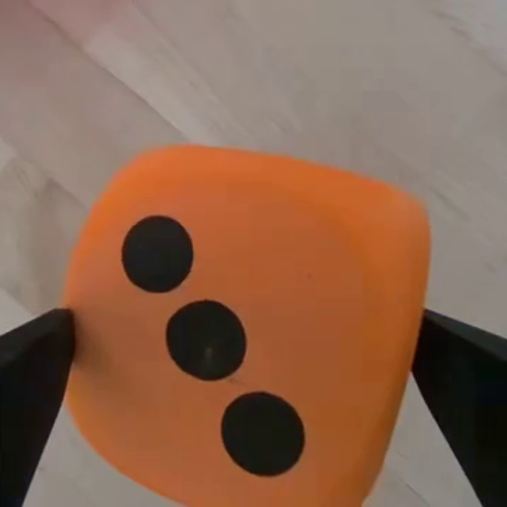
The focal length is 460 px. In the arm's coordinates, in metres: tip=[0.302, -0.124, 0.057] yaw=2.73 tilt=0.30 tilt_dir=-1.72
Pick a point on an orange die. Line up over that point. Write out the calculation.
Orange die: at (247, 280)
Spot straight below the gripper: (246, 330)
Error right in the picture ≈ -0.001 m
Error up in the picture ≈ 0.014 m
Picture right, in the arm's axes = (cos(yaw), sin(yaw)) = (cos(2.73), sin(2.73)) = (-0.916, 0.400)
Picture up, in the arm's axes = (-sin(yaw), cos(yaw)) = (-0.400, -0.916)
Move = error right * picture right + error up * picture up = -0.001 * (-0.916, 0.400) + 0.014 * (-0.400, -0.916) = (-0.005, -0.013) m
Target = tip + move = (0.302, -0.124) + (-0.005, -0.013) = (0.297, -0.137) m
Length of the move = sqrt((-0.005)^2 + (-0.013)^2) = 0.014 m
Lined up before the move (within 0.02 m)? 0.014 < 0.02, so yes
